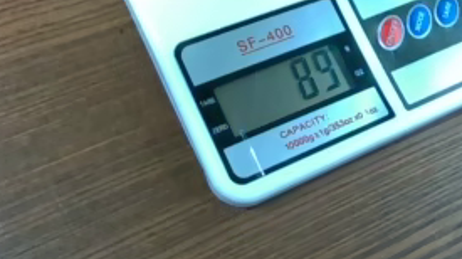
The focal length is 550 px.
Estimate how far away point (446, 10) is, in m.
0.228
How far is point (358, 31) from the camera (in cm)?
21.6
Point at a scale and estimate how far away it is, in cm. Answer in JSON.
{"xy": [331, 26], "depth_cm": 21.3}
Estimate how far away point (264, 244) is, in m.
0.199
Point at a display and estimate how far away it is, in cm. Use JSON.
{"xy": [286, 88], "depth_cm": 20.2}
